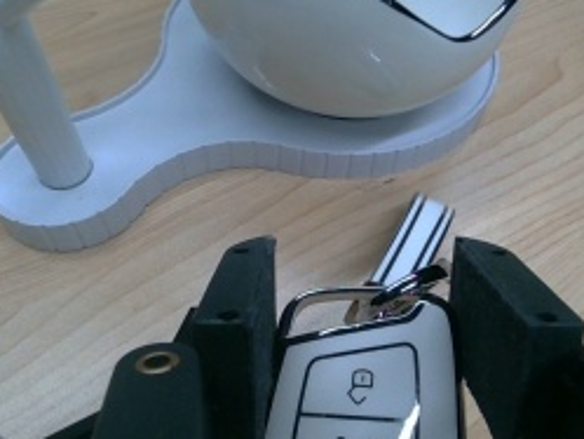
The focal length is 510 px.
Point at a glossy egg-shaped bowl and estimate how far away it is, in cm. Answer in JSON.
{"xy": [357, 41], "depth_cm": 15.8}
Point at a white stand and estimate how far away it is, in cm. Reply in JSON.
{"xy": [80, 170], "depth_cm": 19.2}
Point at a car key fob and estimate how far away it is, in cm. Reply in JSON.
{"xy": [392, 430], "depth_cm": 8.7}
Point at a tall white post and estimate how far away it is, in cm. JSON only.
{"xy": [1, 48], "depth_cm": 14.4}
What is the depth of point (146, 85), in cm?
22.7
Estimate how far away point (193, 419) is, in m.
0.059
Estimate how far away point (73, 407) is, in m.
0.163
